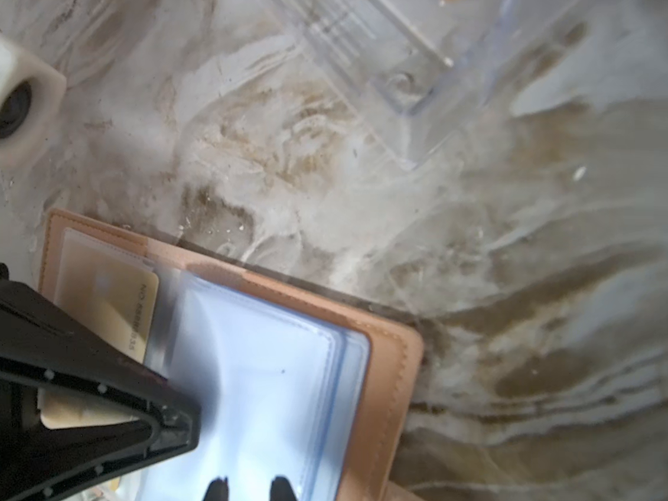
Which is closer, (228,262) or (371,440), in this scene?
(371,440)

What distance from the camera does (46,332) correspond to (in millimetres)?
104

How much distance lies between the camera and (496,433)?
0.354ft

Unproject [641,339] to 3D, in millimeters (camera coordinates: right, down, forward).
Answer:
(64, 19, 101)

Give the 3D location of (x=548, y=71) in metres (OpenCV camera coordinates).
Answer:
(0.048, -0.039, 0.108)

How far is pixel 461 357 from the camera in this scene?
0.364 feet

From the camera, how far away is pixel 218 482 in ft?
0.278

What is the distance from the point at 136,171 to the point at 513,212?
0.131 metres

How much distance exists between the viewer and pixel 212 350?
0.424 ft

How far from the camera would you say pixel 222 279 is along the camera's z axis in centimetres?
13.4

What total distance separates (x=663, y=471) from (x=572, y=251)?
46mm

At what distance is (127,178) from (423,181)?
114mm

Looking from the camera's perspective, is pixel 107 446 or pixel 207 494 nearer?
pixel 207 494

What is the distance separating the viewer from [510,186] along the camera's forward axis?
0.360 feet

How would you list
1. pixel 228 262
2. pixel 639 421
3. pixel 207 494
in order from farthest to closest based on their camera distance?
pixel 228 262, pixel 639 421, pixel 207 494

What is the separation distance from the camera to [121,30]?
0.507 feet

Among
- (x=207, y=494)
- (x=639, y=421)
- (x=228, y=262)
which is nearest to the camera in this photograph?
(x=207, y=494)

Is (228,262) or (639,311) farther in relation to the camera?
(228,262)

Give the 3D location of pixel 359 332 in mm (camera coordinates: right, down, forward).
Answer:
(6, 22, 116)

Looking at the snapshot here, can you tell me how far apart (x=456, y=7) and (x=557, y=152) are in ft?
0.142

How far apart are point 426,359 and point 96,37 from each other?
17.7cm

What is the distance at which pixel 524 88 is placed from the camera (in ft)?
0.360

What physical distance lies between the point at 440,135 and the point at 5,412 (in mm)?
147
